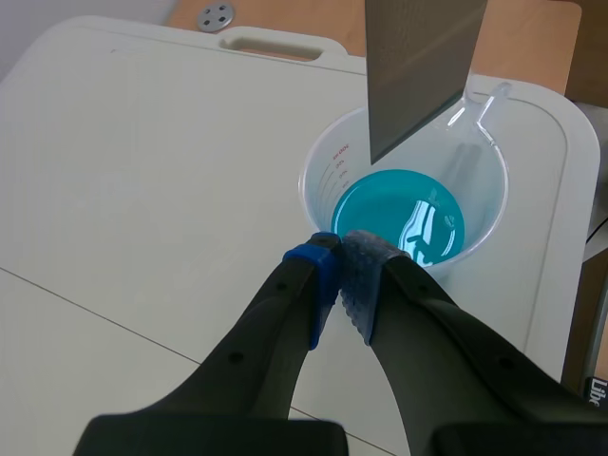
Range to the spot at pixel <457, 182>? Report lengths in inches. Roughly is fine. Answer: Around 9 inches
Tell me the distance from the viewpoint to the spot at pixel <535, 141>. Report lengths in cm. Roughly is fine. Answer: Around 26 centimeters
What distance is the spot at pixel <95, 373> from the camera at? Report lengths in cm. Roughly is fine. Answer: Around 26 centimeters
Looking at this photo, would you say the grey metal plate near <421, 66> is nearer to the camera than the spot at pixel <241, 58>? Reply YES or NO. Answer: YES
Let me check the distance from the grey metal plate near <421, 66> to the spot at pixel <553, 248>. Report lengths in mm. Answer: Around 180 millimeters
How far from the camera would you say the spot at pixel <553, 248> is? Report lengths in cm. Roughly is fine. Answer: Around 23 centimeters
